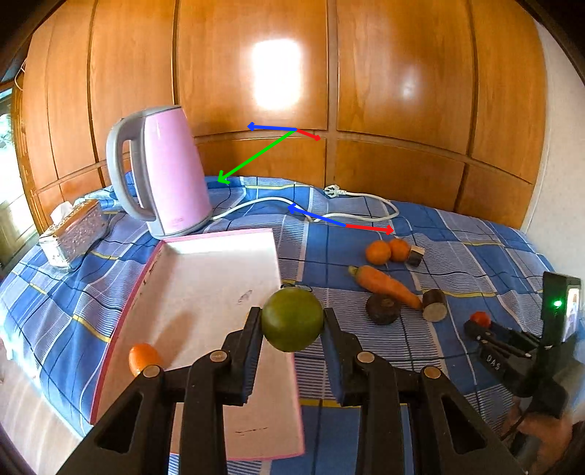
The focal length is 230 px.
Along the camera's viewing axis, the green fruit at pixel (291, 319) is 10.2 centimetres out.
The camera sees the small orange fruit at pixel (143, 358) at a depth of 15.7 centimetres.
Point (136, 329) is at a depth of 20.7 centimetres.
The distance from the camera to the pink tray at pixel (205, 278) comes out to 28.9 centimetres.
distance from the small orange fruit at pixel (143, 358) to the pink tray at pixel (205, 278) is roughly 14.7 centimetres
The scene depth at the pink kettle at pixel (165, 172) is 30.9 centimetres.
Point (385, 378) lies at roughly 6.4 centimetres from the camera.
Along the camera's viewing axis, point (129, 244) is 36.8 centimetres out.
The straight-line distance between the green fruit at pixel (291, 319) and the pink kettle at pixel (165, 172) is 33.5 centimetres.
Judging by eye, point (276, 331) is 10.1 centimetres from the camera.
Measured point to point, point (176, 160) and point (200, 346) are 29.0 centimetres apart.
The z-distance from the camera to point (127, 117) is 22.4 centimetres.
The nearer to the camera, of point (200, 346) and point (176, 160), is point (200, 346).
